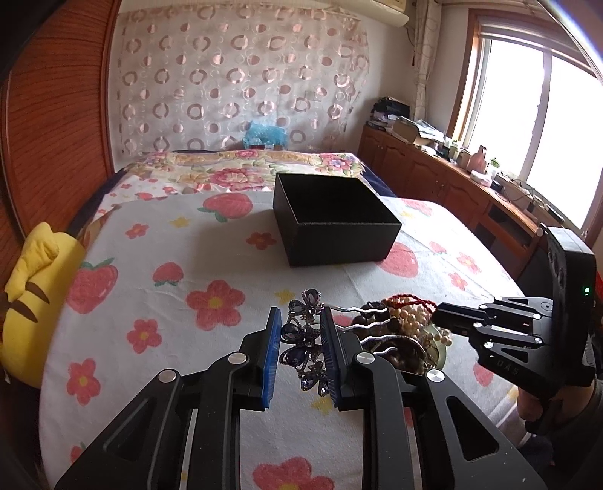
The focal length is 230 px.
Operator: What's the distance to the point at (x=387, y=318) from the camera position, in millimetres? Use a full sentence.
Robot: The point at (x=387, y=318) lies at roughly 193 millimetres from the camera.
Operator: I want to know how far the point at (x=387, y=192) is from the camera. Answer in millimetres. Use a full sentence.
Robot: Looking through the camera, the point at (x=387, y=192) is about 1195 millimetres away.
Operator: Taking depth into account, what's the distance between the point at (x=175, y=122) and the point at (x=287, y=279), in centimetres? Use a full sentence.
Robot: The point at (x=287, y=279) lies at a distance from the point at (x=175, y=122) of about 205.3 centimetres.
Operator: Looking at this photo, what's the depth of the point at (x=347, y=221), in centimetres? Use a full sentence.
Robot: The distance from the camera to the point at (x=347, y=221) is 33.9 centimetres.
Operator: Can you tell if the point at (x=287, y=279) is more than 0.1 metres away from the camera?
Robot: yes
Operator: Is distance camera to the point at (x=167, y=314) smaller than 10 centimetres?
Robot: no
